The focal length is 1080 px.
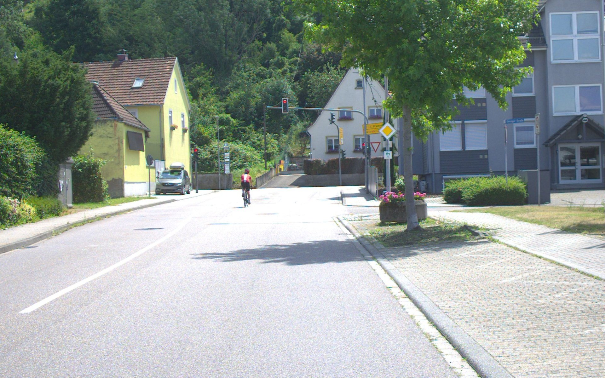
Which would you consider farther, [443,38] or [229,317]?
[443,38]

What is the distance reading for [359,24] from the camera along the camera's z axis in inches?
834

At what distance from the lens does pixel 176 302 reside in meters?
12.4

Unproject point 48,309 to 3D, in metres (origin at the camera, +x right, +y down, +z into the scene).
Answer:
(-2.82, 1.38, 12.05)

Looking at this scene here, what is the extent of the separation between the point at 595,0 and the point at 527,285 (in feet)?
145

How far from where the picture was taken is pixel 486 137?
2172 inches

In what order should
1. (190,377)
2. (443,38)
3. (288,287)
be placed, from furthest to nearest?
(443,38) > (288,287) > (190,377)

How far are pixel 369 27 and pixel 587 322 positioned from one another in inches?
470

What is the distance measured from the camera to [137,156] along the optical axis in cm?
6441

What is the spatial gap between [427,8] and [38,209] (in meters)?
18.6

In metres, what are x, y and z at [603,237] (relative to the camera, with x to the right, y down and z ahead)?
(5.48, 0.93, 19.52)

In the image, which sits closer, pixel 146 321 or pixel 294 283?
pixel 146 321

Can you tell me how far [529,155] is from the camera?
5498 centimetres

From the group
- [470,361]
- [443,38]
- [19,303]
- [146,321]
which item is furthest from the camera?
[443,38]

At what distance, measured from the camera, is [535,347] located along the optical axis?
29.2 feet

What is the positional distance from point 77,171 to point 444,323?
35998mm

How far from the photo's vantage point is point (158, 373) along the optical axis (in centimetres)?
813

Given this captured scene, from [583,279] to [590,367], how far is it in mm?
5230

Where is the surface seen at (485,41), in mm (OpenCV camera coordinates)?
(3667, -2837, 21458)

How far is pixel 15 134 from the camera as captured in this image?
33.6 m

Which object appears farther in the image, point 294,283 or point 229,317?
point 294,283

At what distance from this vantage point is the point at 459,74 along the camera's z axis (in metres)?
21.8

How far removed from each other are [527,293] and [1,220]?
19.9 metres
